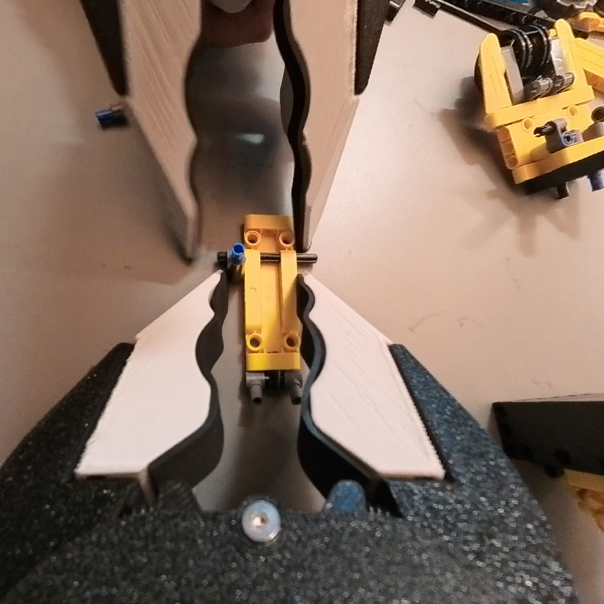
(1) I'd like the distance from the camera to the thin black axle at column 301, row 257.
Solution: The depth is 15.9cm.
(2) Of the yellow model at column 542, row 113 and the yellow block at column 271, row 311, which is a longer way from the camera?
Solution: My answer is the yellow model.
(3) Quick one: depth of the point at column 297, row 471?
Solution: Close to 13.8cm.
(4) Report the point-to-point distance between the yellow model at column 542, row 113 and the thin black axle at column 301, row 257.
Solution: About 15.9cm, straight-line.
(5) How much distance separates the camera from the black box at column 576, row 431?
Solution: Roughly 12.9cm from the viewpoint.
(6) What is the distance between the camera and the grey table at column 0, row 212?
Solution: 13.7cm, roughly.
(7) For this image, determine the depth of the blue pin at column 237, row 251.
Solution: 14.1cm, roughly.
